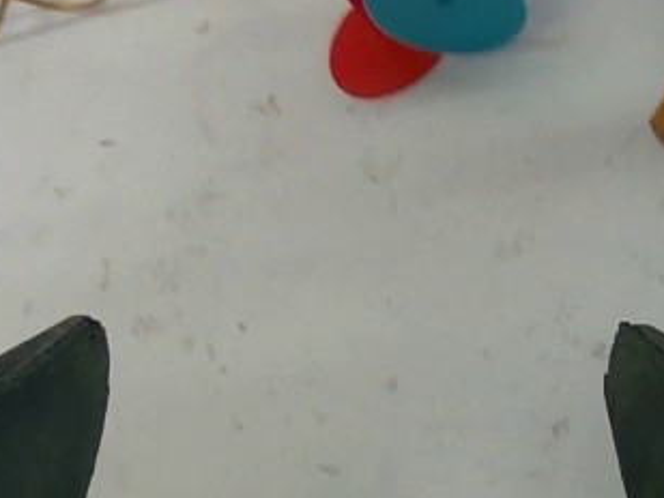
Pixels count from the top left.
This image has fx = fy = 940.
Which has more distance from the camera: the spot at (263, 226) or the spot at (71, 11)?
A. the spot at (263, 226)
B. the spot at (71, 11)

B

Distance of the spot at (71, 11) relative to the spot at (359, 247)?
A. 344 mm
B. 529 mm
C. 813 mm
D. 224 mm

A

Tell me the distance between the camera and the spot at (359, 247).
A. 443 mm
B. 1367 mm
C. 778 mm

A

Tell me the distance from the viewpoint to the spot at (557, 415).
A. 357 mm
B. 214 mm

A

Need the closer of the spot at (381, 280) and the spot at (531, 423) to the camera.
A. the spot at (531, 423)
B. the spot at (381, 280)

A

